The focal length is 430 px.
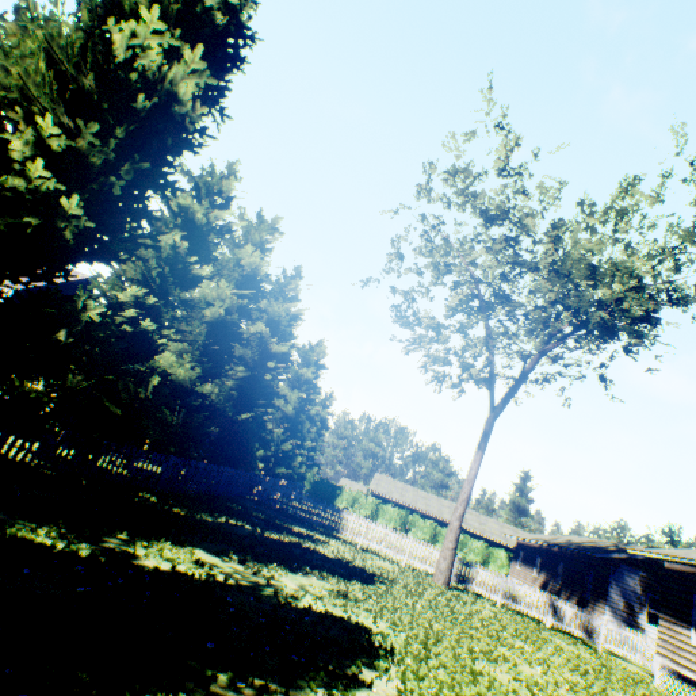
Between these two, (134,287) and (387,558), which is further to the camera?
(387,558)

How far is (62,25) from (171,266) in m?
6.93

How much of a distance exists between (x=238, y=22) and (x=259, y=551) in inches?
527

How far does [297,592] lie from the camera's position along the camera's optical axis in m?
9.49

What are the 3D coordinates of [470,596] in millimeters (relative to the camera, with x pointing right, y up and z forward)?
(5934, -11818, 21307)

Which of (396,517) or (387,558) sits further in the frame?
(396,517)

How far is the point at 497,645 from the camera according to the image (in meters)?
12.5

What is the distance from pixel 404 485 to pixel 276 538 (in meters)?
43.1

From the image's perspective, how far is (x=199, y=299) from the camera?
18319mm

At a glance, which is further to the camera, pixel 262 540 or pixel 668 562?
pixel 668 562

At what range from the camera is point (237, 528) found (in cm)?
1409

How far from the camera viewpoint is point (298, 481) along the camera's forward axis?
4494 centimetres

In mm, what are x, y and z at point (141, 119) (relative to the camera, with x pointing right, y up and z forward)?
(-4199, 4682, 8830)

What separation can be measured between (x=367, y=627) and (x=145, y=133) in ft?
37.1

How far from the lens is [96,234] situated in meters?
8.93

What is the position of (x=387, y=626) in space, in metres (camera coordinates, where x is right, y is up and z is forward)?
(0.89, -5.93, 9.71)

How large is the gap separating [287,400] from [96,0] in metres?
32.7

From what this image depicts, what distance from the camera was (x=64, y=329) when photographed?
26.3 feet

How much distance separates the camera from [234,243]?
65.4 feet

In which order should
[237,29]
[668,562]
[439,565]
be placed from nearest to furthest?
[237,29]
[668,562]
[439,565]

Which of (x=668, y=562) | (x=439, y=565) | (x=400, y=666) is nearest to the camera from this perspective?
(x=400, y=666)

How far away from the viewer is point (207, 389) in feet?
74.5

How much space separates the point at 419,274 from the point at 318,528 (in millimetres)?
15651
